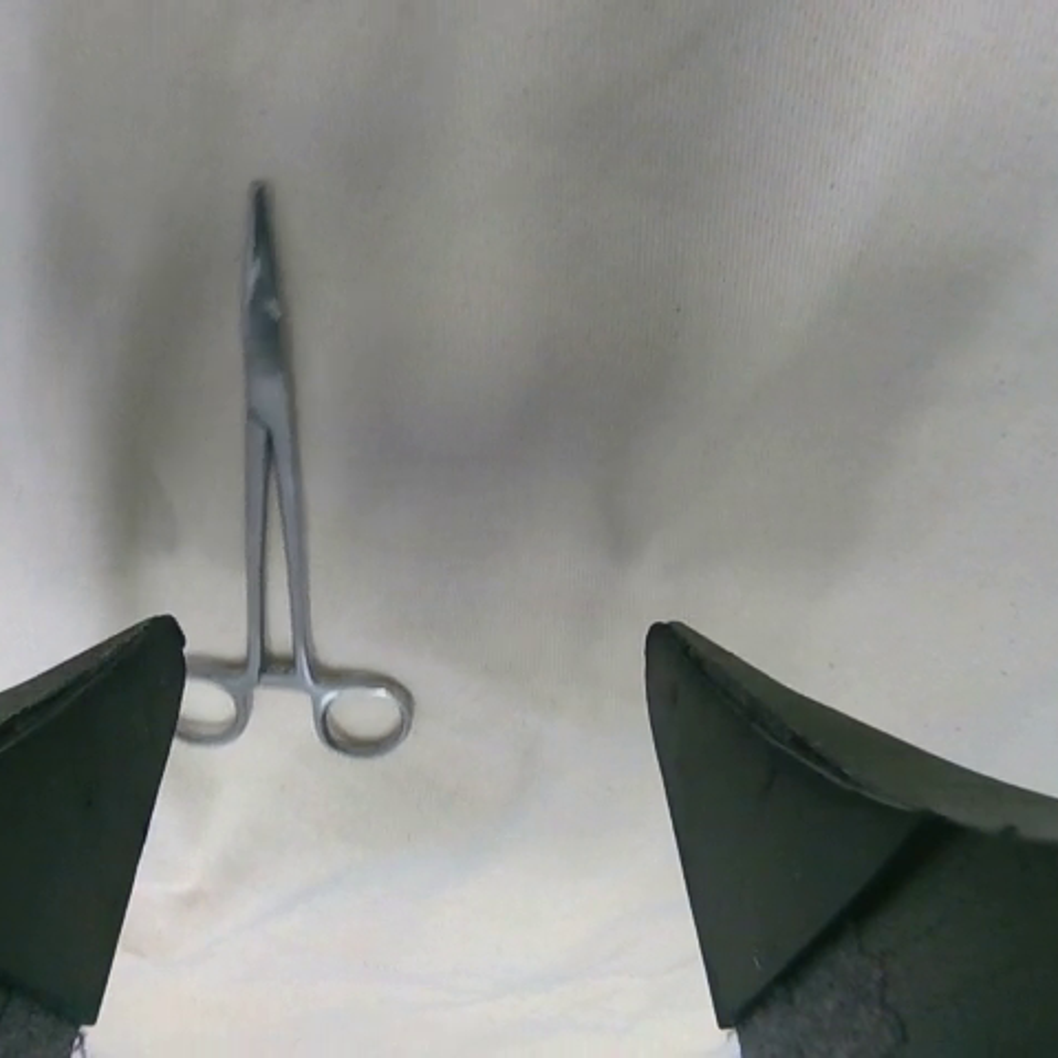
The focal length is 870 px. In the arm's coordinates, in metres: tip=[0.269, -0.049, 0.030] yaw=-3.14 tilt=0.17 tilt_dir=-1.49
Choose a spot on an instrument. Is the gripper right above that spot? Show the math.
Instrument: pixel (272, 450)
Going straight down, the gripper lands at: (423, 568)
Offset right in the picture: about -0.025 m
Offset up in the picture: about 0.027 m
Picture right, in the arm's axes = (cos(yaw), sin(yaw)) = (cos(-3.14), sin(-3.14)) = (-1.000, -0.002)
Picture up, in the arm's axes = (-sin(yaw), cos(yaw)) = (0.002, -1.000)
Move = offset right * picture right + offset up * picture up = -0.025 * (-1.000, -0.002) + 0.027 * (0.002, -1.000) = (0.025, -0.027) m
New position = tip + move = (0.269, -0.049) + (0.025, -0.027) = (0.294, -0.076) m
Distance to move = sqrt(0.025^2 + (-0.027)^2) = 0.037 m
Lined up (within 0.02 m)? 0.037 >= 0.02, so no
